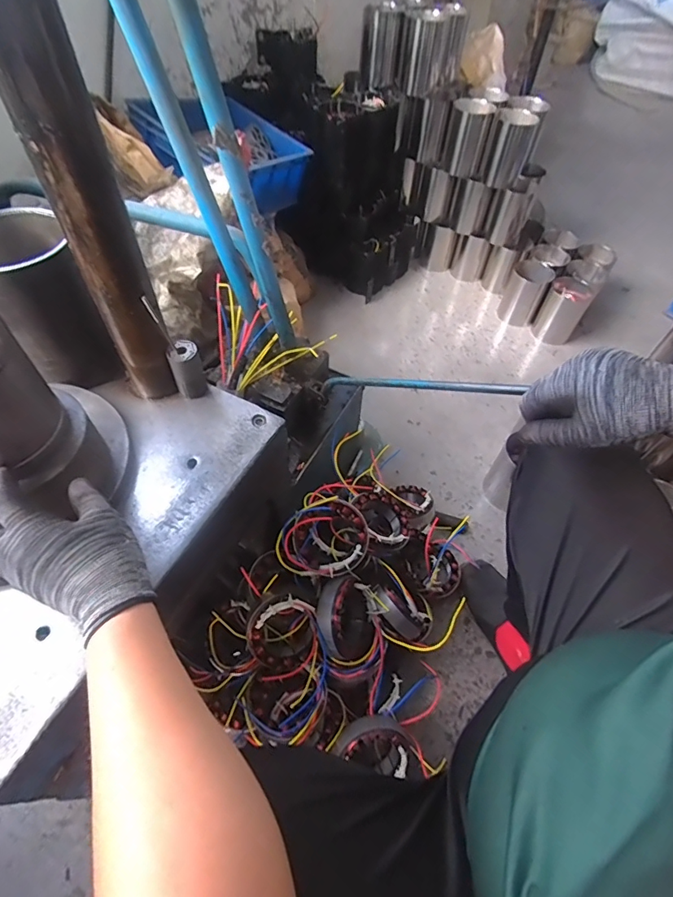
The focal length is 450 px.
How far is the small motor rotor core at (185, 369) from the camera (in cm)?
59.0
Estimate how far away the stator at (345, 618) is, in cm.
68.1
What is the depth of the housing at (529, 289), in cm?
140.7
